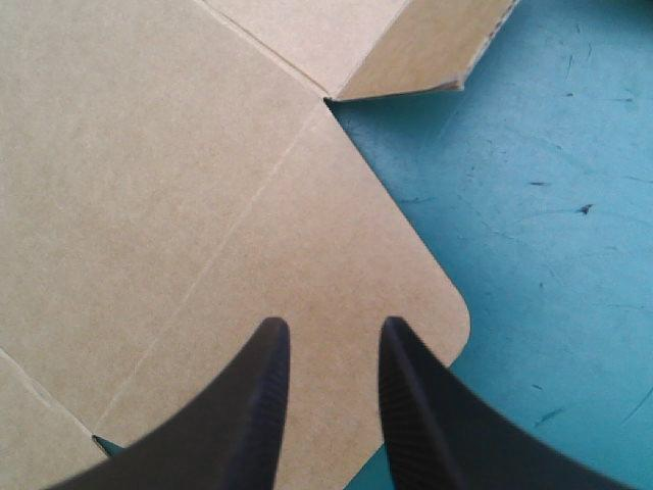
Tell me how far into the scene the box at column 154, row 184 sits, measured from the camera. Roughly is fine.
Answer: 21 centimetres
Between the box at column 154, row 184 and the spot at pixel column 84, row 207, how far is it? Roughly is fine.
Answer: 3 centimetres
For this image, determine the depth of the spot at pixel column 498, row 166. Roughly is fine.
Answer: 19 centimetres
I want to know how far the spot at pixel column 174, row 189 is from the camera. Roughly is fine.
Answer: 21 centimetres
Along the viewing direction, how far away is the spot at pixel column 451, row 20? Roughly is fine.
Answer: 14 centimetres
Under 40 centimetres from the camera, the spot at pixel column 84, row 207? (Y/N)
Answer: Y
